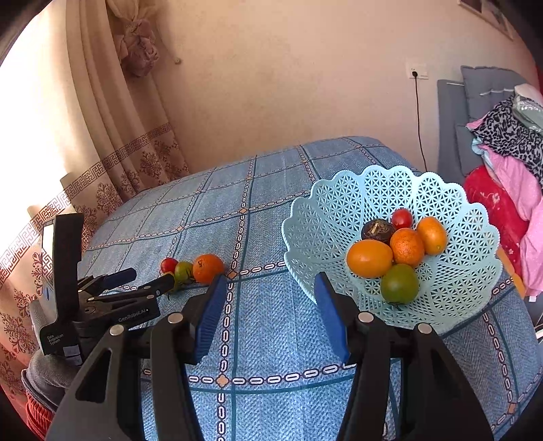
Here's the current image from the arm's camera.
Input: Range to the pale blue lattice basket @ (322, 217) (metres)? Format: JSON
Output: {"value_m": 0.232}
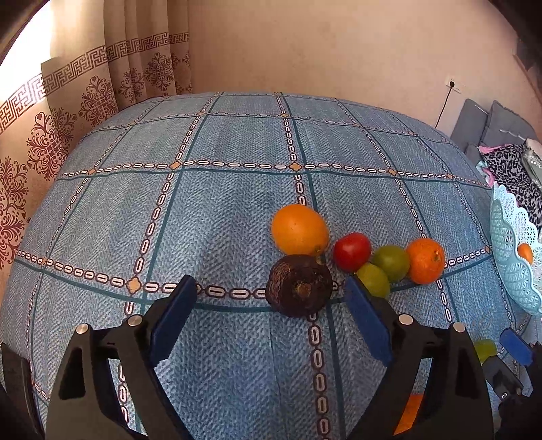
Input: Range to the yellow-orange fruit @ (300, 230) (metres)? Format: JSON
Output: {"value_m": 0.129}
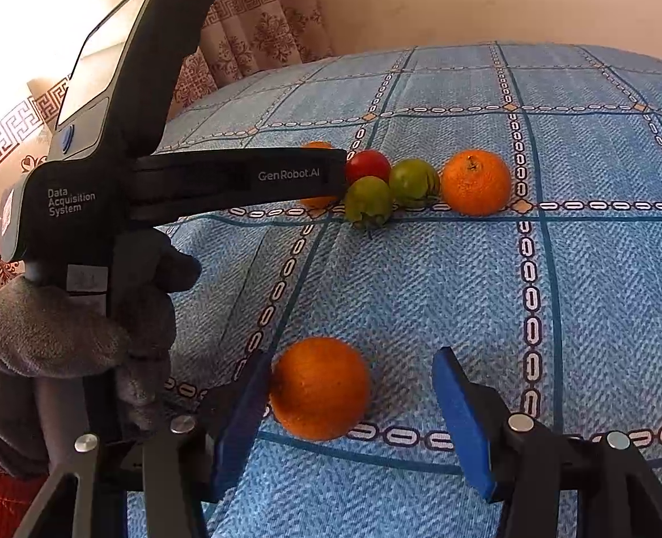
Input: Range to point (457, 76) (metres)? Format: JSON
Output: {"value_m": 0.313}
